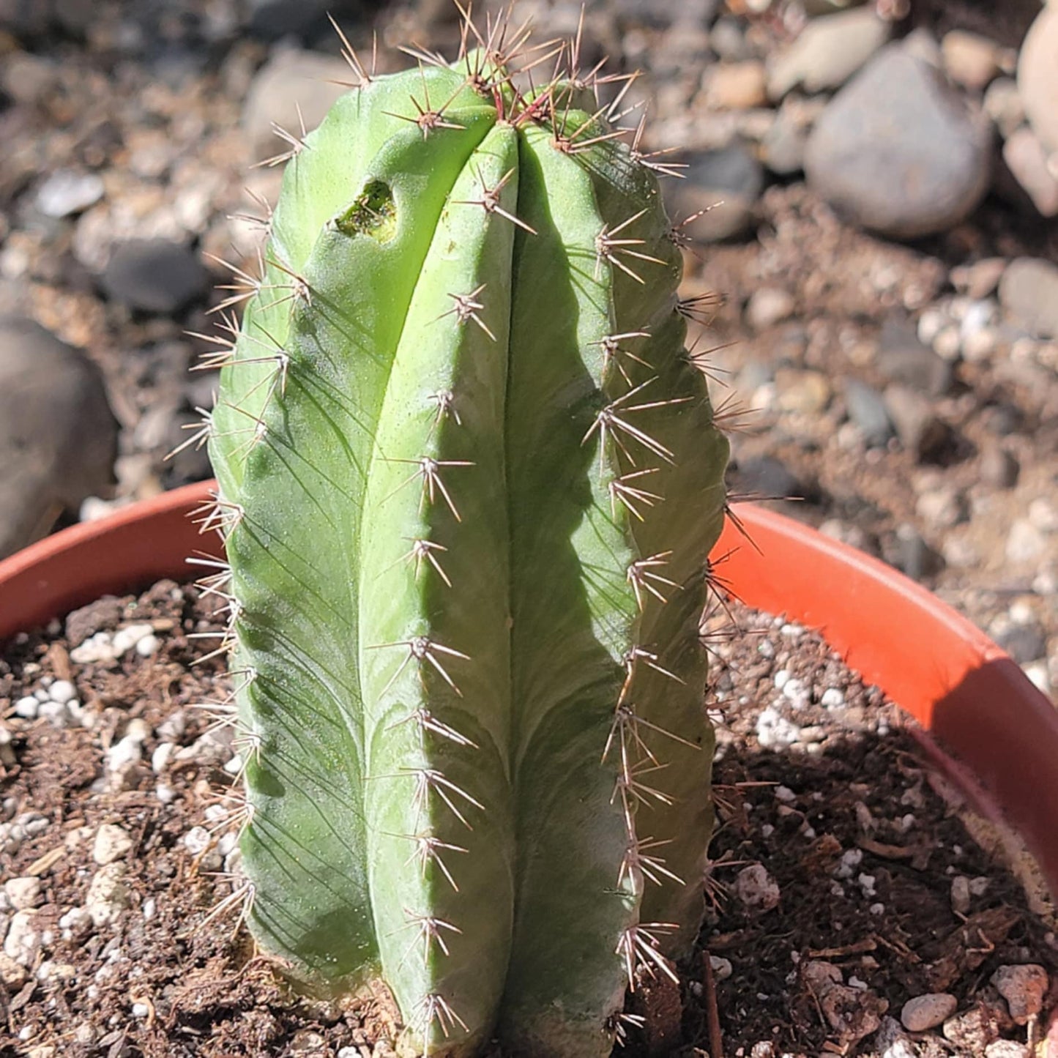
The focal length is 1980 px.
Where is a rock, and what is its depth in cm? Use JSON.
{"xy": [900, 148], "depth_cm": 53.6}
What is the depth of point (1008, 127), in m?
0.55
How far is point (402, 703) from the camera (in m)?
0.30
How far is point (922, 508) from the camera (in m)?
0.48
